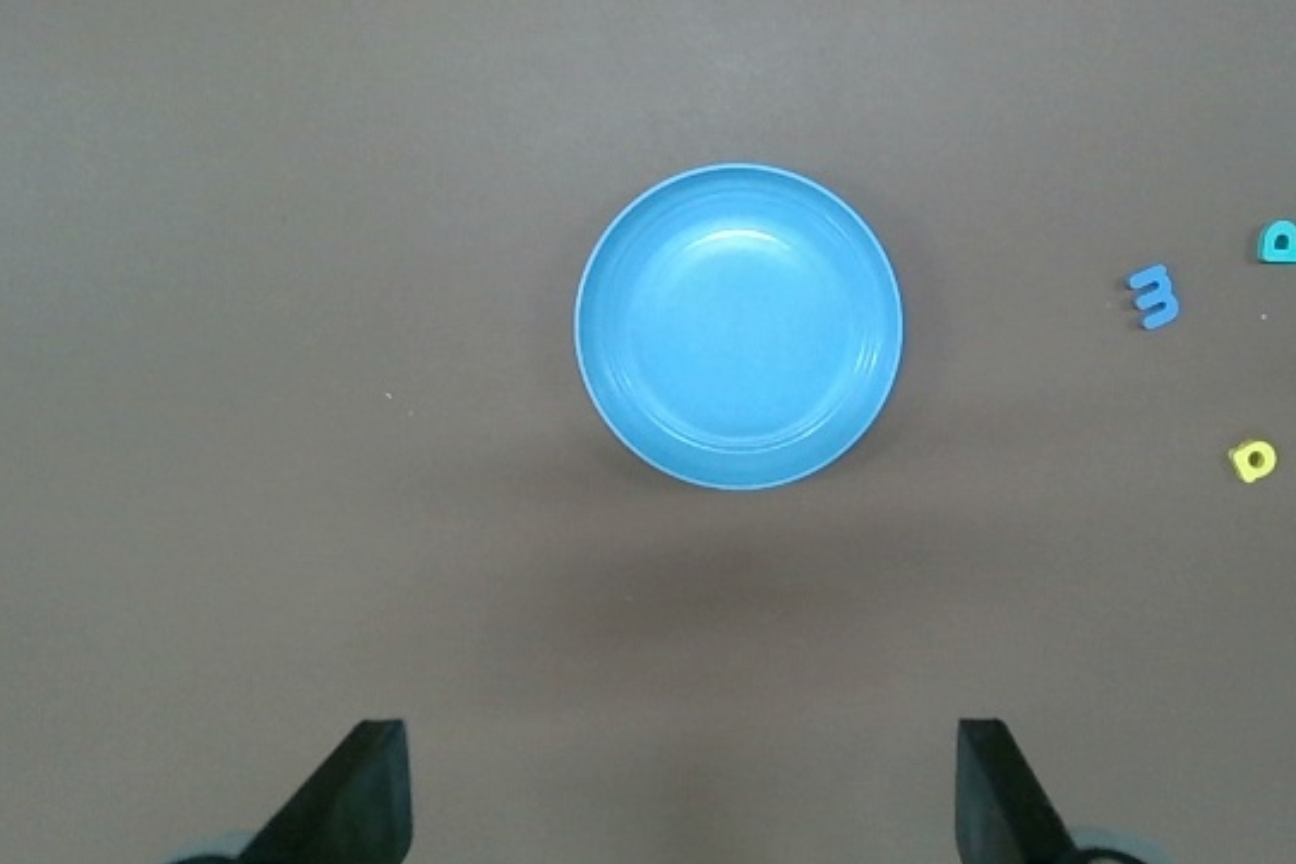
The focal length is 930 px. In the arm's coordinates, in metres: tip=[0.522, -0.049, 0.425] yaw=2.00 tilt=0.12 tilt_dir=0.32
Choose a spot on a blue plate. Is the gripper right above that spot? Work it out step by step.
Blue plate: at (740, 306)
Spot straight below the gripper: (736, 349)
Offset right in the picture ≈ 0.003 m
Offset up in the picture ≈ 0.027 m
Picture right, in the arm's axes = (cos(yaw), sin(yaw)) = (cos(2.00), sin(2.00)) = (-0.416, 0.909)
Picture up, in the arm's axes = (-sin(yaw), cos(yaw)) = (-0.909, -0.416)
Move = offset right × picture right + offset up × picture up = 0.003 × (-0.416, 0.909) + 0.027 × (-0.909, -0.416) = (-0.026, -0.009) m
New position = tip + move = (0.522, -0.049) + (-0.026, -0.009) = (0.496, -0.058) m
Length of the move = √((-0.026)² + (-0.009)²) = 0.028 m
Lined up (within 0.02 m)? 0.028 ≥ 0.02, so no
